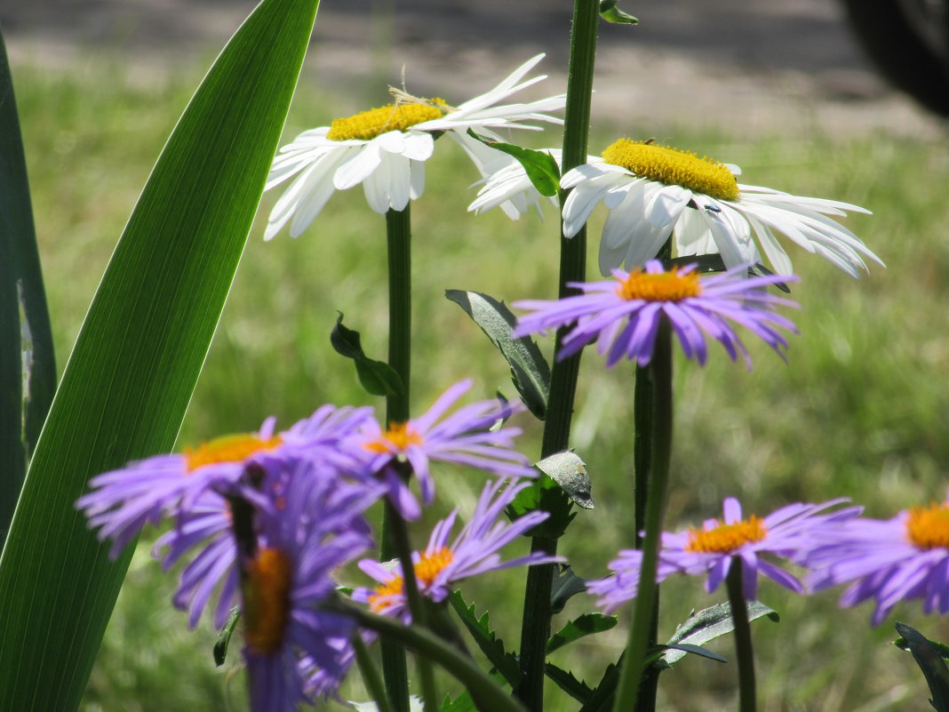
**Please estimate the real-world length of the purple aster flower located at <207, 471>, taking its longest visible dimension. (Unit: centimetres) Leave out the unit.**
4.4

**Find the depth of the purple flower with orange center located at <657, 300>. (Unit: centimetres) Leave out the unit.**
25.1

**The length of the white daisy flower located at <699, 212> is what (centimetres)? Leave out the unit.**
6.8

